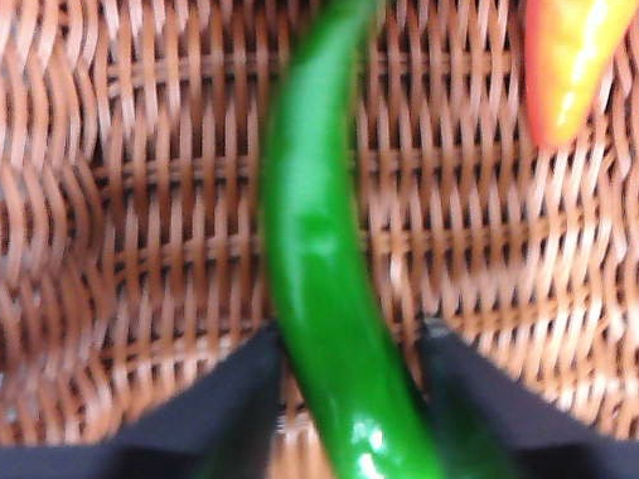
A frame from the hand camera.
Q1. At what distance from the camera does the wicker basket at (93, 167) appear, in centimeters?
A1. Its depth is about 13.9 cm.

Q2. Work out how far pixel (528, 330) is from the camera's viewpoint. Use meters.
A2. It's about 0.155 m away.

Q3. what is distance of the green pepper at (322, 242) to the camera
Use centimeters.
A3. Looks like 11.6 cm.

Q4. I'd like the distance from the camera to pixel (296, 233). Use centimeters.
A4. Roughly 11.7 cm from the viewpoint.

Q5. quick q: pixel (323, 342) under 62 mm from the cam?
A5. No.

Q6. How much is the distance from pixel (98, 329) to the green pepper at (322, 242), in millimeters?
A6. That's roughly 64 mm.

